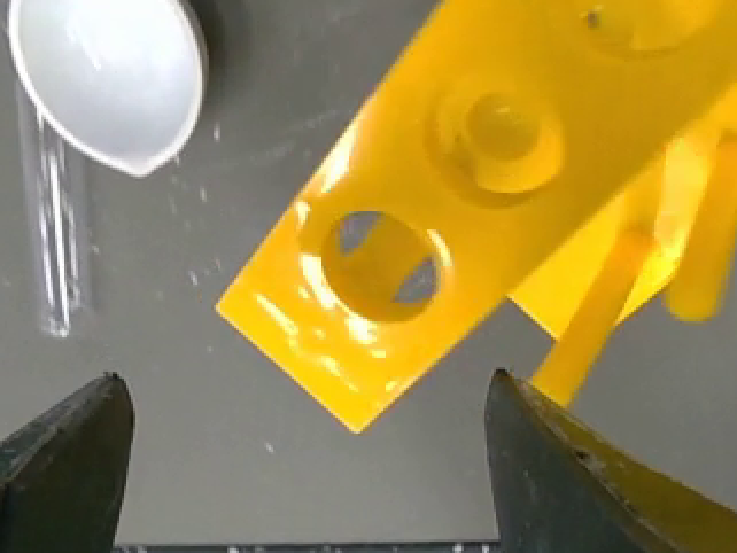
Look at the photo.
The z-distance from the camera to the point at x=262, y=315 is 169 millimetres.
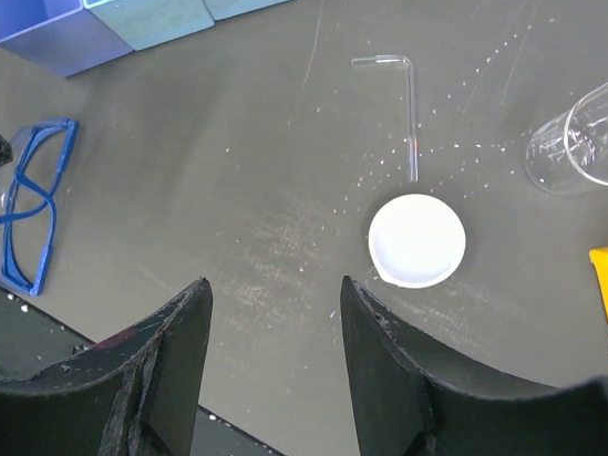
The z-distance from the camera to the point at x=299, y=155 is 340 millimetres.
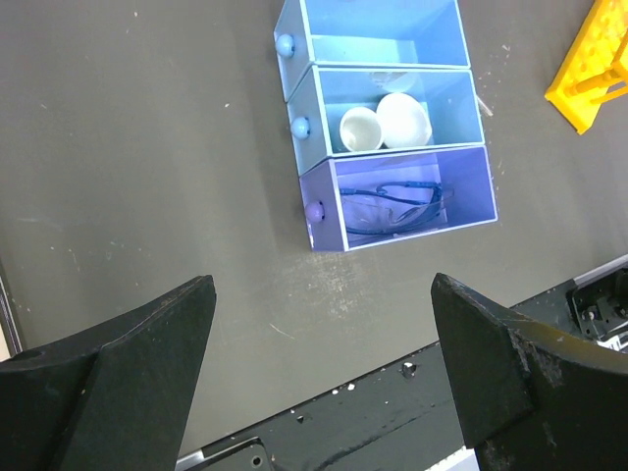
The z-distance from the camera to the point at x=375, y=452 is 373 millimetres.
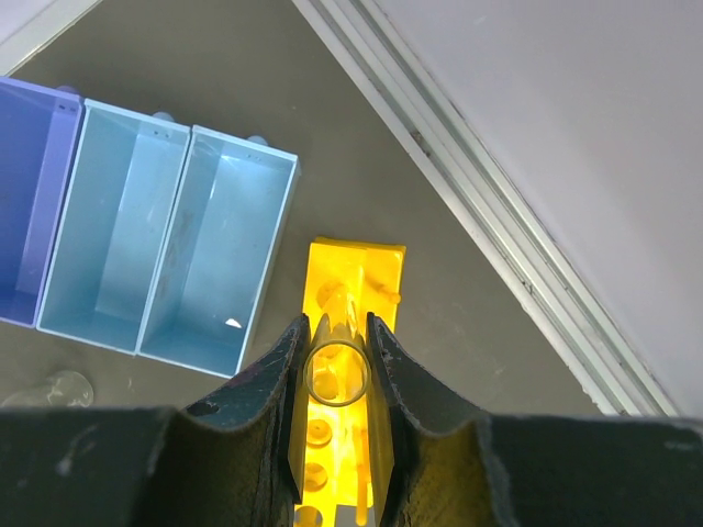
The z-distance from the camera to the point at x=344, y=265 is 287 millimetres.
